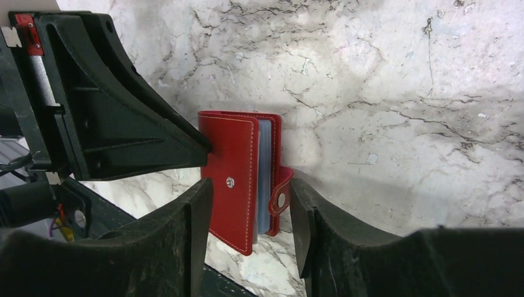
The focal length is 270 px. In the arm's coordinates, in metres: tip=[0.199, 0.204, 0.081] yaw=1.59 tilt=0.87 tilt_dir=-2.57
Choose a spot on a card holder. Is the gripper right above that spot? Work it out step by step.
Card holder: pixel (230, 128)
Where the gripper would land: (301, 160)
Gap right in the picture ≈ -0.043 m
Gap up in the picture ≈ 0.026 m
Picture right, in the arm's axes = (cos(yaw), sin(yaw)) = (cos(1.59), sin(1.59)) = (-0.019, 1.000)
Picture up, in the arm's axes = (-sin(yaw), cos(yaw)) = (-1.000, -0.019)
Move = gap right · picture right + gap up · picture up = -0.043 · (-0.019, 1.000) + 0.026 · (-1.000, -0.019) = (-0.025, -0.043) m
Target = tip + move = (0.199, 0.204) + (-0.025, -0.043) = (0.174, 0.161) m
Distance to move = √((-0.025)² + (-0.043)²) = 0.050 m
Lined up (within 0.02 m)? 0.050 ≥ 0.02, so no
